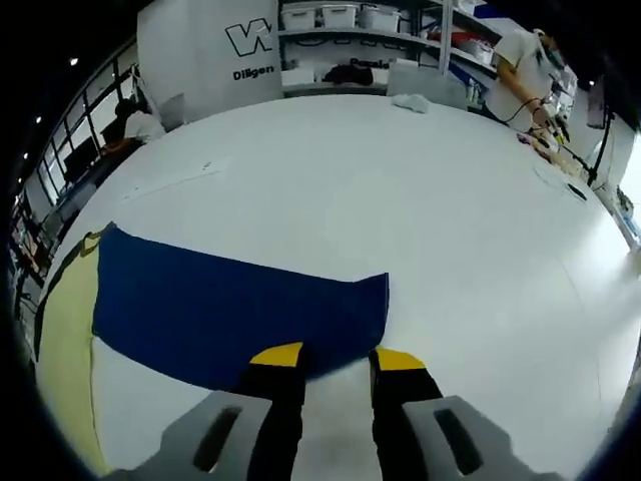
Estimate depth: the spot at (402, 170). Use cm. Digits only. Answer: 25.7
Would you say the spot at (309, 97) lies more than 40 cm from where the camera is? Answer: Yes.
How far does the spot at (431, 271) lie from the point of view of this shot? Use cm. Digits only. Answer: 15.7
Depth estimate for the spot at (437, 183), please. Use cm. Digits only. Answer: 23.8
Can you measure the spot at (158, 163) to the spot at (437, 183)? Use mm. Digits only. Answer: 600
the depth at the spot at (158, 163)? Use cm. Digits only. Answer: 36.5
